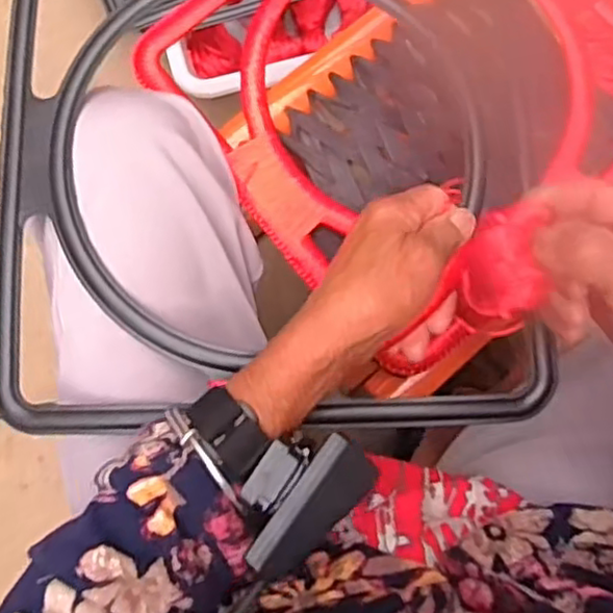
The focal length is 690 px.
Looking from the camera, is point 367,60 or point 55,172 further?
point 367,60

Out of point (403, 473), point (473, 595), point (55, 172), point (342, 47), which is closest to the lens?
point (473, 595)

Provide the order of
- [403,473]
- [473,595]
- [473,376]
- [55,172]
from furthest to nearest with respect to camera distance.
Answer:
[473,376], [403,473], [55,172], [473,595]

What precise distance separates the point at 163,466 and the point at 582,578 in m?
0.23

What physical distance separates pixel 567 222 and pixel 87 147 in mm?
274

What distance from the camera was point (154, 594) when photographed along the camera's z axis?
0.32 metres

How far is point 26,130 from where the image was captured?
40.7 cm

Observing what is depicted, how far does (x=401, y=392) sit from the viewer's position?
0.50m

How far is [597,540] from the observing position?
0.44 m

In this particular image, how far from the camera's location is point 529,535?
16.49 inches

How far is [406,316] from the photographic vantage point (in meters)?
0.36

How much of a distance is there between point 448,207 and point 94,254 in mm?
213

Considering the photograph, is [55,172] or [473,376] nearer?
[55,172]

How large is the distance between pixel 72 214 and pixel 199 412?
15.0 centimetres

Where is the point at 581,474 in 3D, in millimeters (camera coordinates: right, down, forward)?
(177, 104, 476)

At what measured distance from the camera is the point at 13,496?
79.8 cm

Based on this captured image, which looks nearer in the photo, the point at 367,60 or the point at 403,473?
the point at 403,473

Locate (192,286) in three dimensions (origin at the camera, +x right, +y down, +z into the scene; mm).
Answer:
(-73, -15, 439)

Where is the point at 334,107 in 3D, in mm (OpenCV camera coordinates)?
(22, -157, 525)

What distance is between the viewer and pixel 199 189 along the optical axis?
0.44m

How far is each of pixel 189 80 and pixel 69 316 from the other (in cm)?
41.6

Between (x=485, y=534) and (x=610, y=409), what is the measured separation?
0.13 metres

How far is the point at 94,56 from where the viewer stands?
41.4 cm
